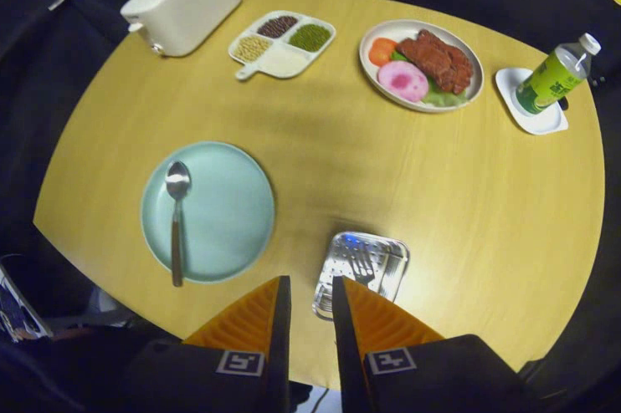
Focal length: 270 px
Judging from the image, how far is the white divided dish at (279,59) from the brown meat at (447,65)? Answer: From the white divided dish at (279,59) to the brown meat at (447,65) it is 26.5 cm.
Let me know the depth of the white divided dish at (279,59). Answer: The estimated depth of the white divided dish at (279,59) from the camera is 41.0 cm.
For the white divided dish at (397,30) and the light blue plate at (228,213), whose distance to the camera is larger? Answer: Given the white divided dish at (397,30) and the light blue plate at (228,213), the farther one from the lens is the white divided dish.
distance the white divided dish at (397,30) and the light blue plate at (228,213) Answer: Measured in 3D, the distance from the white divided dish at (397,30) to the light blue plate at (228,213) is 44.3 cm.
